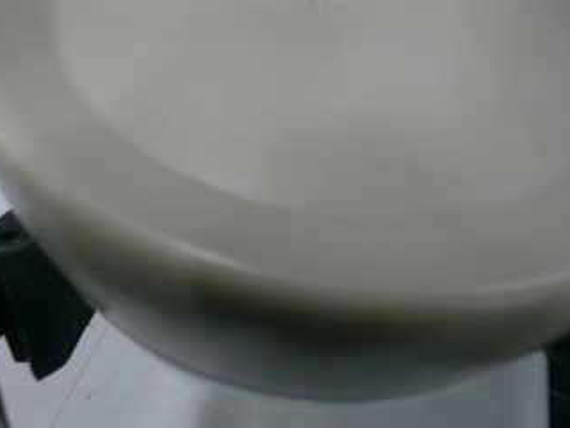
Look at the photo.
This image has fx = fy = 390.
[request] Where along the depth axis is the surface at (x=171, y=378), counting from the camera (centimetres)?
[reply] 17.0 centimetres
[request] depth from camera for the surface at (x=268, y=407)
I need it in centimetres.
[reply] 16.7 centimetres
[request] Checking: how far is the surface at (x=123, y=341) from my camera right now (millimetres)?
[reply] 176 millimetres
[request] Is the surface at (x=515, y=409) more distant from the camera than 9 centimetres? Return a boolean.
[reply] true
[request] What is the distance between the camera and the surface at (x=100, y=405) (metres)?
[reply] 0.162 metres
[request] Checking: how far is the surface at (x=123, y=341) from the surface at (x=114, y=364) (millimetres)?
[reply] 10 millimetres
